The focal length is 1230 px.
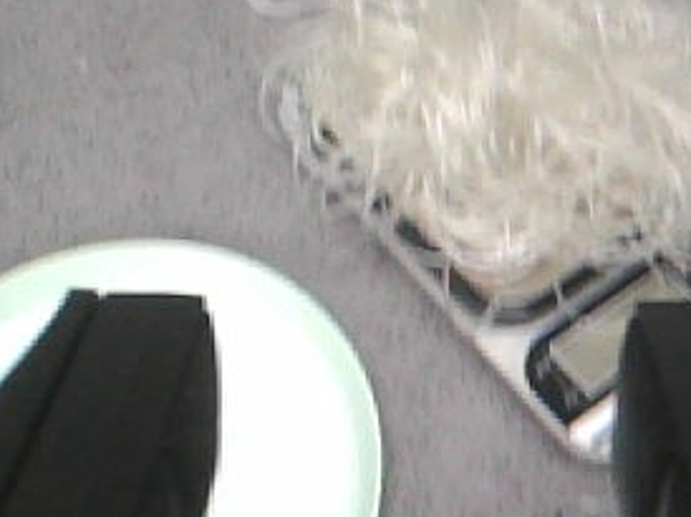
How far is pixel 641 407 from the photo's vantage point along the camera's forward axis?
0.106m

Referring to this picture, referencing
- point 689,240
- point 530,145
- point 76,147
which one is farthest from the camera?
point 76,147

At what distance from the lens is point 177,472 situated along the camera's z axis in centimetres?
10.0

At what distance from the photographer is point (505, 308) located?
425mm

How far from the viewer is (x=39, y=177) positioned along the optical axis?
0.517m

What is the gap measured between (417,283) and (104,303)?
0.364 meters

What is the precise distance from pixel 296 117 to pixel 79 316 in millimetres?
388

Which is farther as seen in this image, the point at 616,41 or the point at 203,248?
the point at 203,248

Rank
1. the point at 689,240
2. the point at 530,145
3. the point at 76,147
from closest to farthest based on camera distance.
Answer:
the point at 530,145 < the point at 689,240 < the point at 76,147

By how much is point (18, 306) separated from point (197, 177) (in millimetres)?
87

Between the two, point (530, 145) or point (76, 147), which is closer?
point (530, 145)

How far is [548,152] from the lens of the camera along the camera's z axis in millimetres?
402

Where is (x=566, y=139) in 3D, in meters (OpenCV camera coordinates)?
(0.072, -0.038, 0.400)

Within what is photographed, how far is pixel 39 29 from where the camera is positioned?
56.8 cm

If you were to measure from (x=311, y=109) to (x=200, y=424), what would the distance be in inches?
14.49

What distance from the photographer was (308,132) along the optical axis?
1.592 ft

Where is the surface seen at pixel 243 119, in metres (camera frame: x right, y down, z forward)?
(-0.043, -0.059, 0.524)

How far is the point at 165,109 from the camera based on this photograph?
1.746 feet

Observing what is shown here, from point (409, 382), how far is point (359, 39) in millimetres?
123

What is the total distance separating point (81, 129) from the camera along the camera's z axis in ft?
1.739

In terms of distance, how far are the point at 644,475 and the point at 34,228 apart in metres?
0.425

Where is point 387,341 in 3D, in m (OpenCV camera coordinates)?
(0.015, 0.030, 0.458)

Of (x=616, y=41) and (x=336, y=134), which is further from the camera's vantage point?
(x=336, y=134)
